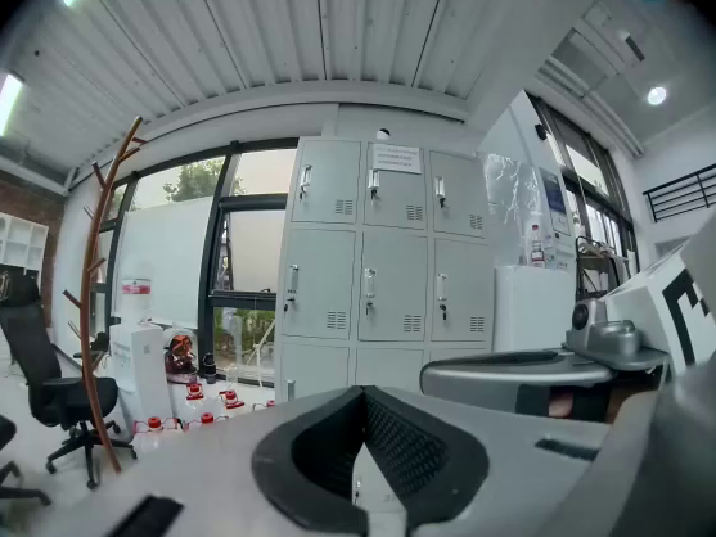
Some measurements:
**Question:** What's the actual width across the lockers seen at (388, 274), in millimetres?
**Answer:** 258 millimetres

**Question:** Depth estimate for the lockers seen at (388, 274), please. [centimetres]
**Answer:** 73.3 centimetres

